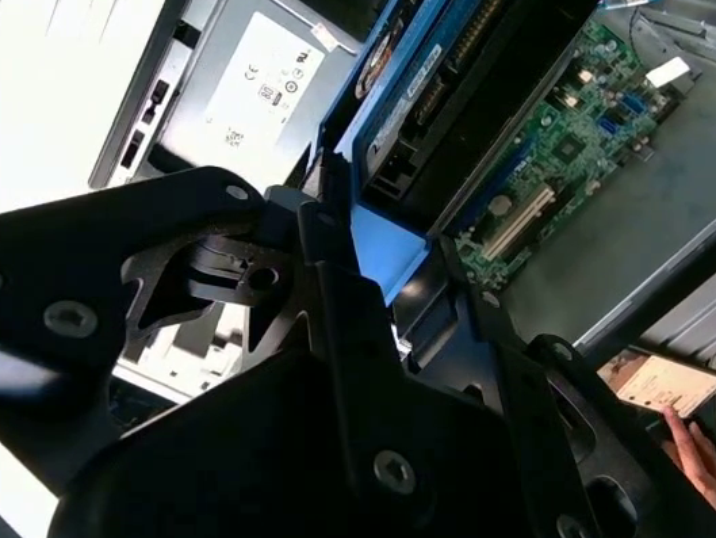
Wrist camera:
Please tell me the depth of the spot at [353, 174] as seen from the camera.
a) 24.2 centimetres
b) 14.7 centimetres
b) 14.7 centimetres
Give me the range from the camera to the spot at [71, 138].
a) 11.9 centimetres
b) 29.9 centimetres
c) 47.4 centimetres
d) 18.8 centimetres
c) 47.4 centimetres
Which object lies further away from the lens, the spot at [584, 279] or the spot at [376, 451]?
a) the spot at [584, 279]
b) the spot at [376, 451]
a) the spot at [584, 279]
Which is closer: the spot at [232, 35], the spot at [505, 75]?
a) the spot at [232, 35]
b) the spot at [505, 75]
b) the spot at [505, 75]
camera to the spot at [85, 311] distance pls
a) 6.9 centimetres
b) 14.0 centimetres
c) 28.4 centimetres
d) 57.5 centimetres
a) 6.9 centimetres
